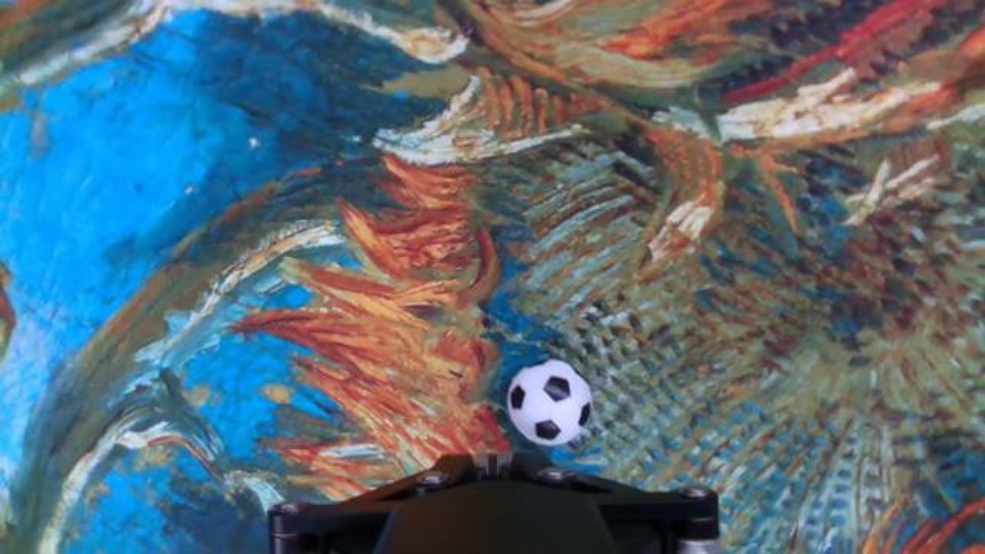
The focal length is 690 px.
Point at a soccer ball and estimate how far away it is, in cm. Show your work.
Position in the image: (550, 403)
Edge pixels: (519, 373), (579, 433)
Size in pixels = √((579 − 519)² + (433 − 373)²) = 85 px
Actual size ≈ 3.4 cm
Distance = focal length × actual size / size in pixels = 690 × 3.4 / 85 = 27.6 cm
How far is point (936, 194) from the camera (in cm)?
30.1
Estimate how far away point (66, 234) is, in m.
0.309
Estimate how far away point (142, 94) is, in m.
0.303
